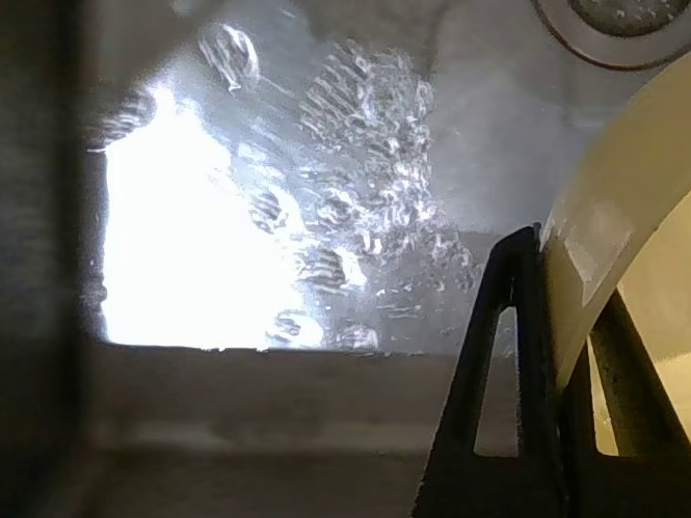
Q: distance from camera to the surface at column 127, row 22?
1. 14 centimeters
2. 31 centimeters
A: 2. 31 centimeters
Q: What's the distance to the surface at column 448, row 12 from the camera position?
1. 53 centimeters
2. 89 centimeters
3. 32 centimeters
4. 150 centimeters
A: 3. 32 centimeters
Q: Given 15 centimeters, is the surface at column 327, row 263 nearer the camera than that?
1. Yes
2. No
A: 2. No
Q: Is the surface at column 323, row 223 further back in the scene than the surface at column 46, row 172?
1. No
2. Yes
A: 2. Yes
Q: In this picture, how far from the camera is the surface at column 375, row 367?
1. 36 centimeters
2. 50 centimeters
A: 1. 36 centimeters
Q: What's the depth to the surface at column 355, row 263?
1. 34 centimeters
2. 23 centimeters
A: 1. 34 centimeters
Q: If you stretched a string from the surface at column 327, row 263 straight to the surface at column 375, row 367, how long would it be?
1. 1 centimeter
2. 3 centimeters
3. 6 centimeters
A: 3. 6 centimeters
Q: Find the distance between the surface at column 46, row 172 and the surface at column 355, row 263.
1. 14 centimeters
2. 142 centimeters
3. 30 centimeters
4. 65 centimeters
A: 1. 14 centimeters
